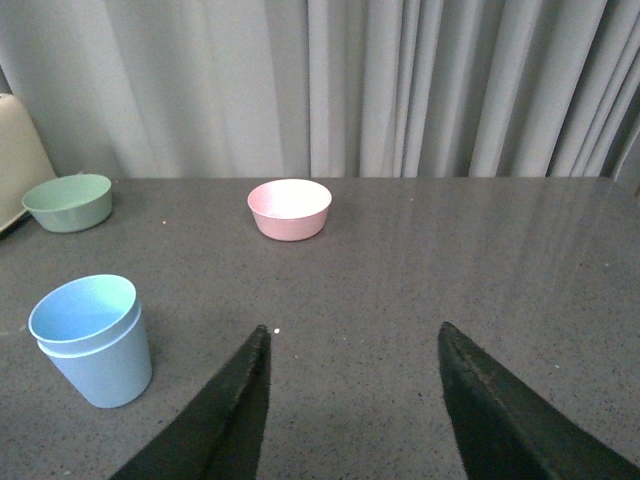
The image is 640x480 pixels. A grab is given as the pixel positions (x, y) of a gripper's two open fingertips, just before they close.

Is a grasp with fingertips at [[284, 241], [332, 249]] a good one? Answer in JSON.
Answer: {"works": false, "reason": "finger_hits_object"}

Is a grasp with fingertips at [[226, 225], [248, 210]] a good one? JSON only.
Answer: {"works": false, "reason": "finger_hits_object"}

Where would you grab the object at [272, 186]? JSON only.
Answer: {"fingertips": [[302, 213], [346, 218]]}

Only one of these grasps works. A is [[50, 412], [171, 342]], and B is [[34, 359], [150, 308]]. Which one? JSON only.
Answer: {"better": "B", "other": "slips"}

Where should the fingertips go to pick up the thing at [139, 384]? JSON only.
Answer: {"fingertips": [[33, 358], [150, 308]]}

